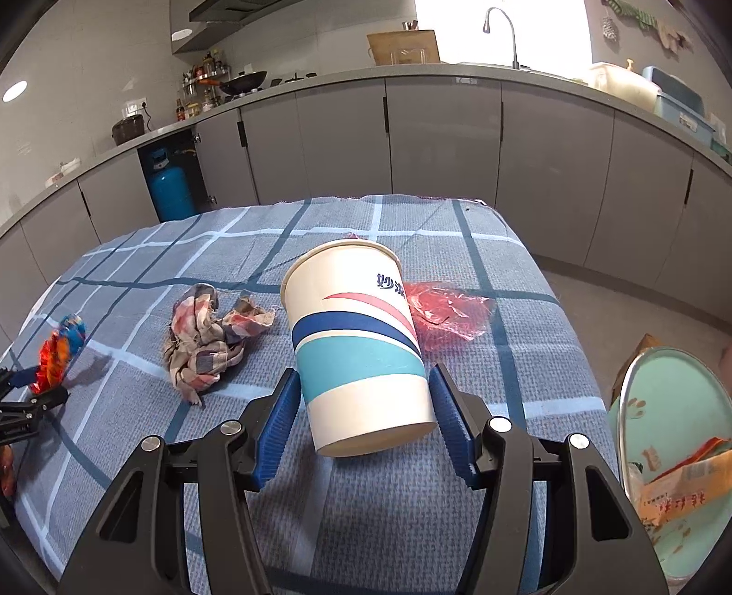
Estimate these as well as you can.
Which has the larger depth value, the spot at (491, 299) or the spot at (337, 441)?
the spot at (491, 299)

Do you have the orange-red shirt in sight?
no

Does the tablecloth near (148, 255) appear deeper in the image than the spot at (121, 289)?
yes

